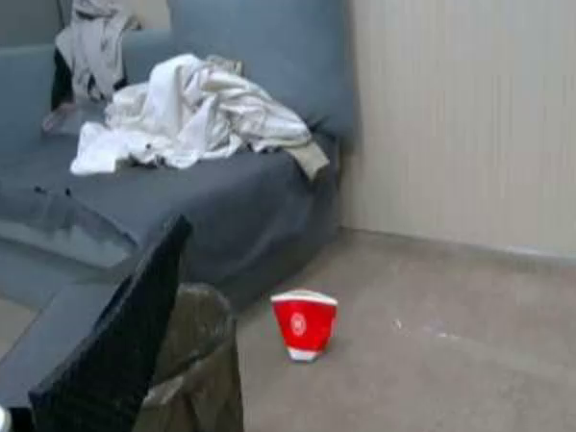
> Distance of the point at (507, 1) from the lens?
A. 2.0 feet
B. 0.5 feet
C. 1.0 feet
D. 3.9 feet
D
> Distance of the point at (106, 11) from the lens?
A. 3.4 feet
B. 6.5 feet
B
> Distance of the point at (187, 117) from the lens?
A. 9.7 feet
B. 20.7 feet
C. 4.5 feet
C
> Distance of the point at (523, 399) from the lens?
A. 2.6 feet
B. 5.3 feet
A
